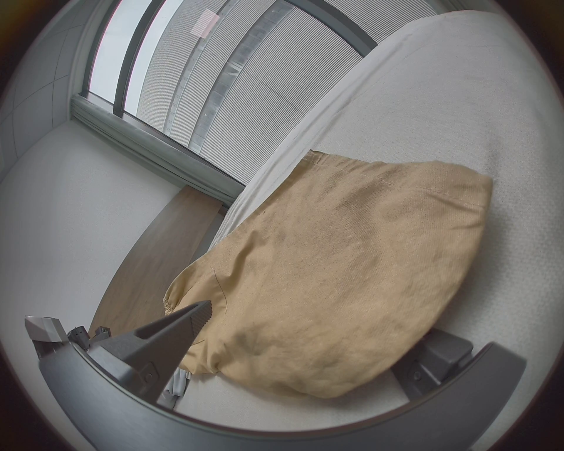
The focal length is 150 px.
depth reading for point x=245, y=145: 1003 millimeters
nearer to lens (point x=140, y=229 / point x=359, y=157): point x=359, y=157
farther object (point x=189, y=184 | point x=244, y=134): point x=189, y=184
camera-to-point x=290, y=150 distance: 443 millimeters
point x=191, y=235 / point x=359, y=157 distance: 1166 millimeters
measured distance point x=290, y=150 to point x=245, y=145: 718 millimeters
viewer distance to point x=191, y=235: 1026 millimeters
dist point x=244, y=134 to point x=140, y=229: 1007 millimeters
